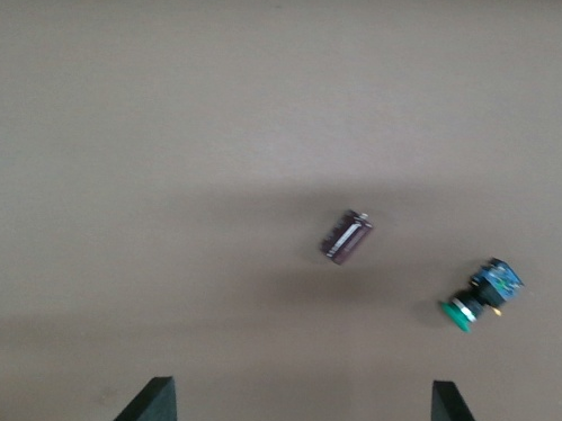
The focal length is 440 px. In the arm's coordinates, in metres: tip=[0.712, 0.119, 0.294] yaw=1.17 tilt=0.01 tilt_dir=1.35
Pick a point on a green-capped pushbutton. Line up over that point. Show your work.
Green-capped pushbutton: at (480, 296)
Spot straight below the gripper: (321, 255)
Gap right in the image ≈ 0.162 m
Gap up in the image ≈ -0.041 m
Image right, in the arm's axes = (cos(yaw), sin(yaw)) = (cos(1.17), sin(1.17)) = (0.390, 0.921)
Image up, in the arm's axes = (-sin(yaw), cos(yaw)) = (-0.921, 0.390)
Move = gap right × image right + gap up × image up = 0.162 × (0.390, 0.921) + (-0.041) × (-0.921, 0.390) = (0.101, 0.133) m
New position = tip + move = (0.712, 0.119) + (0.101, 0.133) = (0.813, 0.252) m
Length of the move = √(0.101² + 0.133²) = 0.167 m
Already lined up (within 0.02 m)? 0.167 ≥ 0.02, so no
